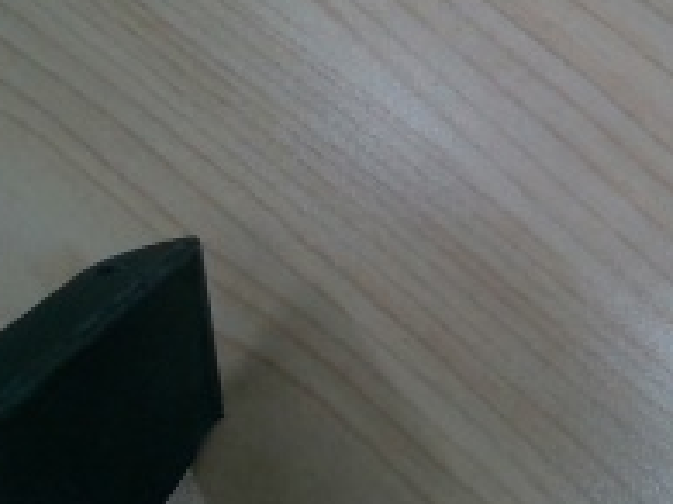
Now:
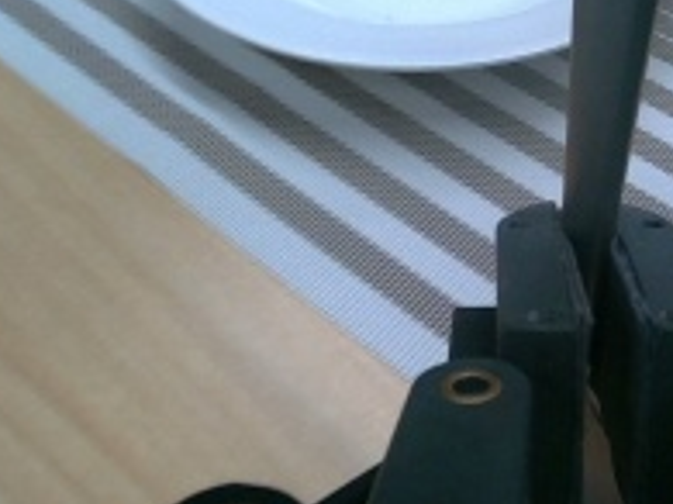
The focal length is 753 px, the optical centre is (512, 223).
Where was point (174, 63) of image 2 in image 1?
out of view
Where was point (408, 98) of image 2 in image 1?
out of view
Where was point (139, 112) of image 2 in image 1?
out of view
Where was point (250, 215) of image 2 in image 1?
out of view
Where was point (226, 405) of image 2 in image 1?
out of view
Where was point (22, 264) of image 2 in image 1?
out of view
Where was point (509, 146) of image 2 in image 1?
out of view
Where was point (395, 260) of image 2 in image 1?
out of view
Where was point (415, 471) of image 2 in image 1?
on the gripper
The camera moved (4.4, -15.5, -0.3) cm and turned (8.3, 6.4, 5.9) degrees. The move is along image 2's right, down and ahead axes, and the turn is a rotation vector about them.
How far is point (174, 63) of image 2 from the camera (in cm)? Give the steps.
In image 1: out of view, so can't triangulate
Estimated depth ≈ 26.6 cm
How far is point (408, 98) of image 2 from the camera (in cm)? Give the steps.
In image 1: out of view, so can't triangulate
Estimated depth ≈ 26.0 cm
